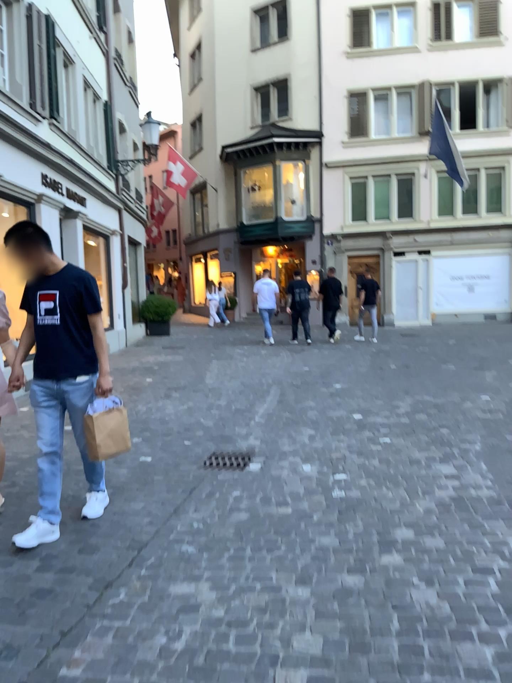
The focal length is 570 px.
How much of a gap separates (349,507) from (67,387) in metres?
1.77

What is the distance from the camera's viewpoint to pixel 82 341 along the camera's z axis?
10.4 ft

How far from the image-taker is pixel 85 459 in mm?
3164

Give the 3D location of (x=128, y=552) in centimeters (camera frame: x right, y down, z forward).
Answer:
(-65, 111, 291)

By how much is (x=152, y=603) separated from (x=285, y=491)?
144 centimetres

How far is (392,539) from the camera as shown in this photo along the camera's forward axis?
2.91 metres

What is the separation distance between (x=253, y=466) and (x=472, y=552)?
1892mm

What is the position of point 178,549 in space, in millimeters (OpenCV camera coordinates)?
(-391, 1107, 2932)

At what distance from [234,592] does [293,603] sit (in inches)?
10.8

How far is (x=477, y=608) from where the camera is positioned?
2260 millimetres

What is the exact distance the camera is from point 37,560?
281 cm

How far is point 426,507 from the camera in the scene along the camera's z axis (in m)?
3.29

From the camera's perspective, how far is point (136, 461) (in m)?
4.47

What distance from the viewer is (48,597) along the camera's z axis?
2480 millimetres

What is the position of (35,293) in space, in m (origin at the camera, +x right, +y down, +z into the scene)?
(-1.22, -0.22, 3.17)

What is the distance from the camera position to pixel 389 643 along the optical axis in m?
2.04
